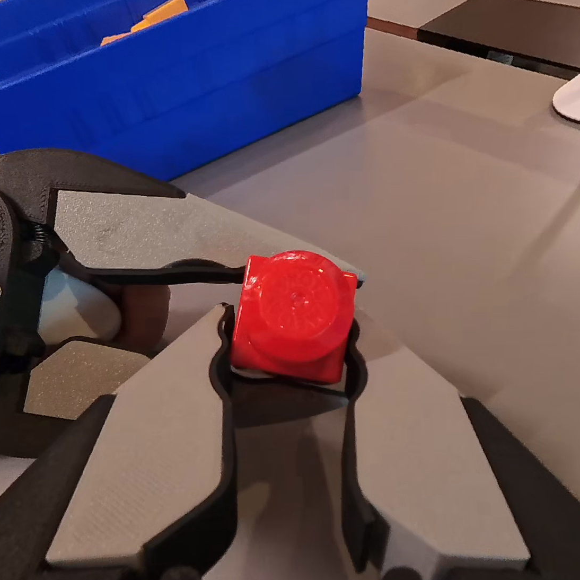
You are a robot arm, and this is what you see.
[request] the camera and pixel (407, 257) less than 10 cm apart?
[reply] No
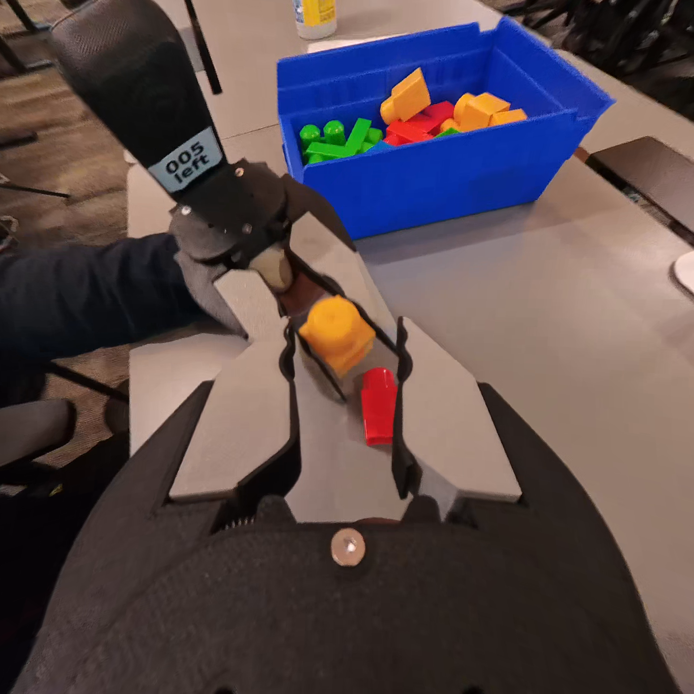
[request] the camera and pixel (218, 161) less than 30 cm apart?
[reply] Yes
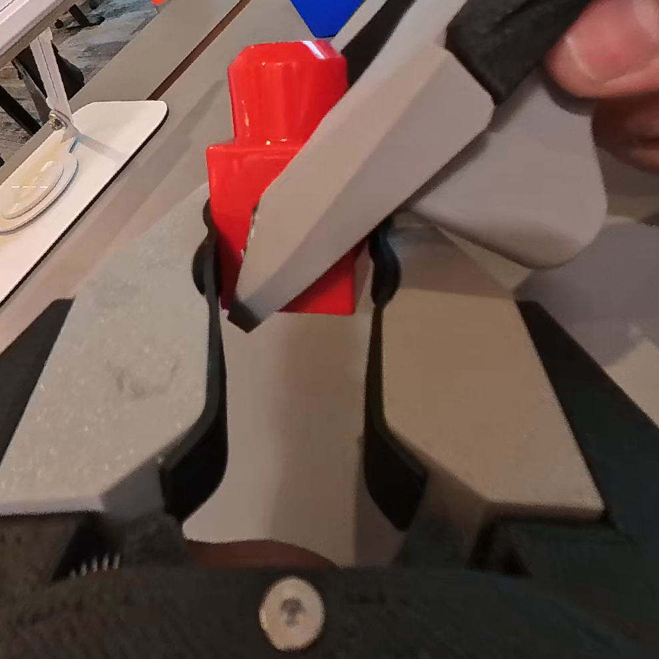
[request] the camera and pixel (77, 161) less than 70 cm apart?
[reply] Yes
